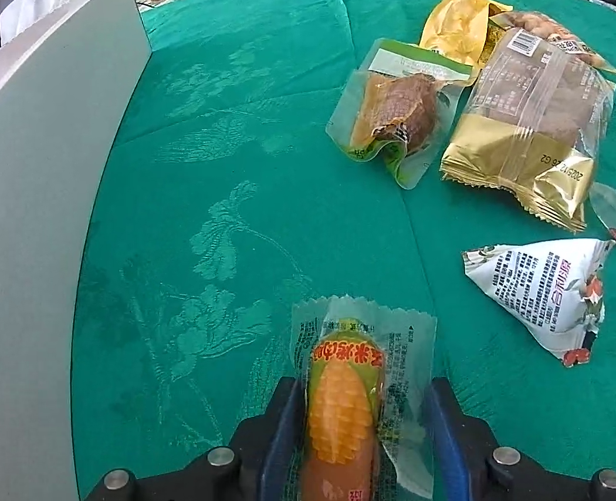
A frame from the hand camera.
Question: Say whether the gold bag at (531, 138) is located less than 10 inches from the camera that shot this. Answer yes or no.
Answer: yes

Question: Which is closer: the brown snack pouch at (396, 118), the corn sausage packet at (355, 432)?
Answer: corn sausage packet

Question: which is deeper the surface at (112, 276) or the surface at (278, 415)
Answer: surface at (112, 276)

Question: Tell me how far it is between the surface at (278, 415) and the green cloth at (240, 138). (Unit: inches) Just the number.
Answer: 6.3

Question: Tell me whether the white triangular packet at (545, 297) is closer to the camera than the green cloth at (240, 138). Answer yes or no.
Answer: yes

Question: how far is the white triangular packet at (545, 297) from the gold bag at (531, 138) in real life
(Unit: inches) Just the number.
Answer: 2.8

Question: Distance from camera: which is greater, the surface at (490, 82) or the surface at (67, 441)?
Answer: surface at (490, 82)

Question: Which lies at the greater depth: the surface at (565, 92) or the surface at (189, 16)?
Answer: surface at (189, 16)

